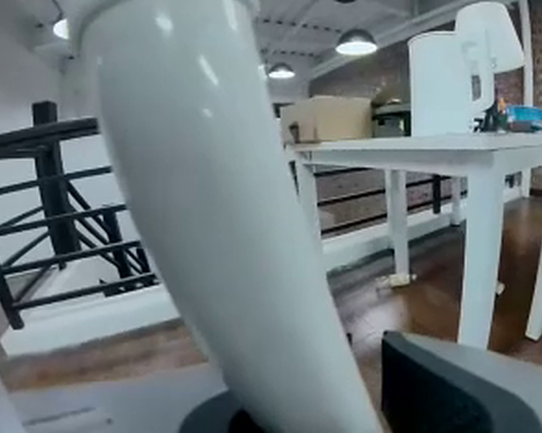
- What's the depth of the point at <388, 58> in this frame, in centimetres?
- The camera is 402.5 cm from the point at <388, 58>.
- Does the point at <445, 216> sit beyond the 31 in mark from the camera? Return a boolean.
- True
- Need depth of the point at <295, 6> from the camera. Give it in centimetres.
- 385.8 cm or so.
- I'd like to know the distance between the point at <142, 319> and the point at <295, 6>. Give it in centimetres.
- It's about 465.7 cm.
